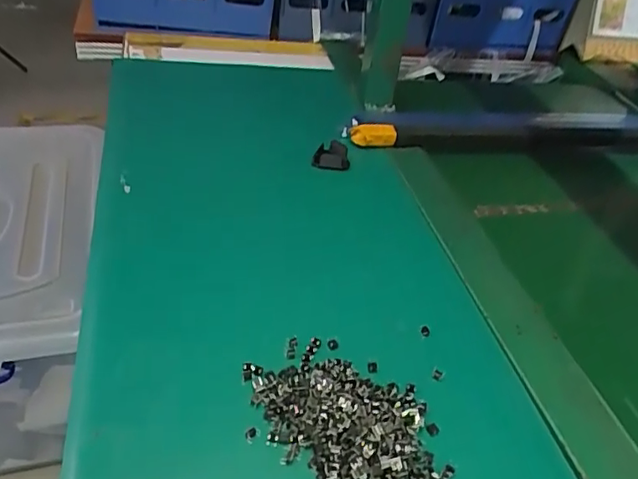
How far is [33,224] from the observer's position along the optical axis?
1266 millimetres

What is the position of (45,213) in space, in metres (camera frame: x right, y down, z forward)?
(-0.628, -0.059, 1.260)

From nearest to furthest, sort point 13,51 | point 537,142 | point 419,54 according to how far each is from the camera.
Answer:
point 537,142 → point 419,54 → point 13,51

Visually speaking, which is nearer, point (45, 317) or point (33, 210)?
point (45, 317)

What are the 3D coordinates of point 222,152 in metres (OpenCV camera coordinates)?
(-0.189, -0.169, 1.072)

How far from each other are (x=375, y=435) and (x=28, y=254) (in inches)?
48.03

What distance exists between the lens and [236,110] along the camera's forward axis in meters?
0.910

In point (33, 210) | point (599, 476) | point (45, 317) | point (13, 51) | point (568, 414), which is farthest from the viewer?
point (13, 51)

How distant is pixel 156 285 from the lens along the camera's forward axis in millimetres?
1294

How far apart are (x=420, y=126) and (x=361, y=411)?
1.333ft

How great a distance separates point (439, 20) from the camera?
36.35 inches

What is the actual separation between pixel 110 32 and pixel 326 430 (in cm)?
68.4

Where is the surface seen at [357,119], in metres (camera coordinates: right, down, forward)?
(0.045, -0.143, 0.655)

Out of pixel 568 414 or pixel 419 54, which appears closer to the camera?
pixel 568 414

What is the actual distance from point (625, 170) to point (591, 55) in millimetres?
299

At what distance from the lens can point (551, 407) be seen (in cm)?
38.3

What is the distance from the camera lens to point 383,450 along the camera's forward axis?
0.325 m

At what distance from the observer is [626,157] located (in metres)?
0.750

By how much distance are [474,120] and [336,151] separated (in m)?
0.199

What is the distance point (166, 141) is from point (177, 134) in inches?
1.92

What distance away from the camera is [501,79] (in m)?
0.989

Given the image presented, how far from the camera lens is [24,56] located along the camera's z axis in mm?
2332
